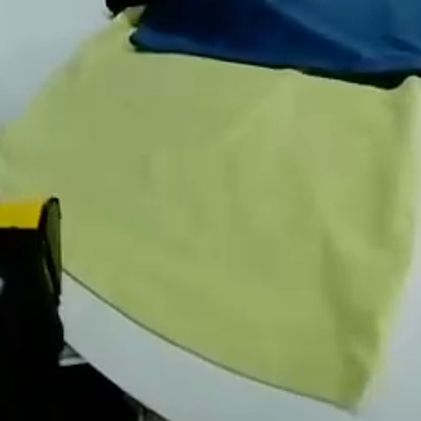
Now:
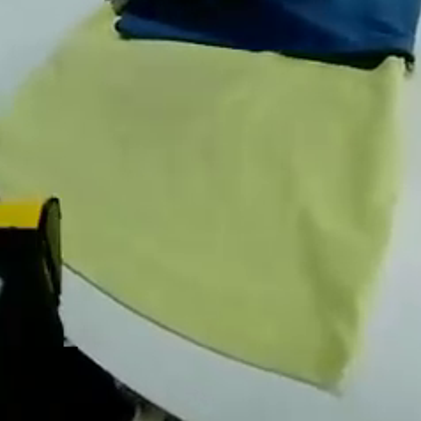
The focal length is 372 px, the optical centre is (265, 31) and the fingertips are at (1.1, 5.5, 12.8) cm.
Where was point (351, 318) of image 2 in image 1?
[371, 341]
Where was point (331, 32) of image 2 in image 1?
[350, 49]
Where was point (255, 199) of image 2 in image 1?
[273, 219]
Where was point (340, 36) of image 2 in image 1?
[359, 53]
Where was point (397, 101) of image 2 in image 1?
[417, 121]
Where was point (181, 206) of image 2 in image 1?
[195, 223]
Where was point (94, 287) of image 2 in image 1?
[104, 302]
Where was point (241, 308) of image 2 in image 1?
[257, 328]
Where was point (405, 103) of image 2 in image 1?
out of view
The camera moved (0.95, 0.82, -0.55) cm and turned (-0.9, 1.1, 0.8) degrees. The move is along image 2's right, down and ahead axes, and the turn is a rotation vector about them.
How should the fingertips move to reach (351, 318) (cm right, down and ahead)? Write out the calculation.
Same point in image 1: (371, 341)
Lens distortion: too large to triangulate
Depth ~ 15.1 cm
Right of the camera ~ 4.6 cm
Down from the camera ~ 15.3 cm
Offset = (right, down, depth) - fingertips = (4.6, 15.3, 15.1) - (1.1, 5.5, 12.8) = (3.5, 9.8, 2.3) cm
Between the fingers? no
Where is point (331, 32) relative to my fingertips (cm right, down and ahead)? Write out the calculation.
Same point in image 1: (350, 49)
Lens distortion: small
Without the rotation = (350, 49) rotated by (0.9, -1.1, -0.8) degrees = (343, 42)
Parallax in x = 343 - 331 = 12 px
Pixels from centre = 343 - 265 = 78 px
Depth = (focal length * move right - pixels from centre * move ahead) / parallax = (372 * 0.95 - 78 * (-0.55)) / 12 = (353.4 - (-42.9)) / 12 = 396.3 / 12 = 33.0 cm
Right of the camera = (x - centre x) * depth / focal length = (331 - 265) * 33.0 / 372 = 5.9 cm
Down from the camera = (y - centre y) * depth / focal length = (32 - 31) * 33.0 / 372 = 0.1 cm
Offset = (right, down, depth) - fingertips = (5.9, 0.1, 33.0) - (1.1, 5.5, 12.8) = (4.8, -5.4, 20.2) cm
Between the fingers? no
